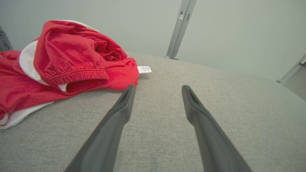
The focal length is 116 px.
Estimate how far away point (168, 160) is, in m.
0.164
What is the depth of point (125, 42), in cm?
69.4
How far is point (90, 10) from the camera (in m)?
0.584
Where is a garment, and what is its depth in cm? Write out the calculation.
Pixel: (66, 62)
Endpoints: (44, 23), (68, 98)
Size in pixels = √((68 - 44)² + (98 - 23)²) = 79 px
Physical size ≈ 12.1 cm
Depth = focal length × physical size / size in pixels = 116 × 12.1 / 79 = 17.8 cm
